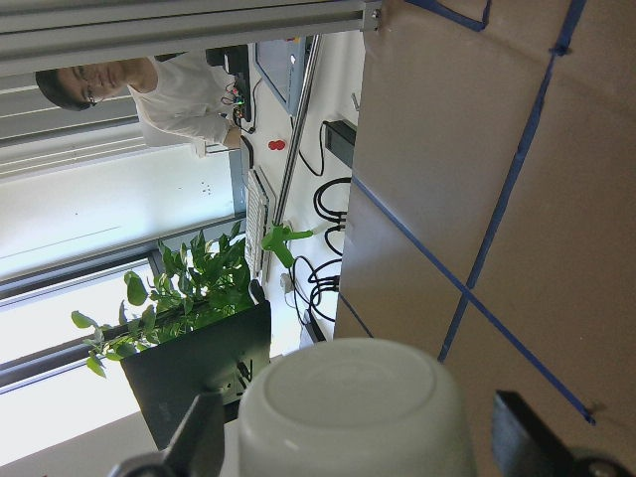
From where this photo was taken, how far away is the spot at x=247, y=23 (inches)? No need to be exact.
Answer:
16 inches.
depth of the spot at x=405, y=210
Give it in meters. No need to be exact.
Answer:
0.55 meters.
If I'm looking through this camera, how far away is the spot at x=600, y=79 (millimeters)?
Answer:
307 millimeters.
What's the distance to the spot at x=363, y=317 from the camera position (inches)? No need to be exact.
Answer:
29 inches.
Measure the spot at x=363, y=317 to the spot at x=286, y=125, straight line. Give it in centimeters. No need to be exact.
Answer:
46 centimeters.
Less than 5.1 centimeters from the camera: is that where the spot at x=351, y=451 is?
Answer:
No.
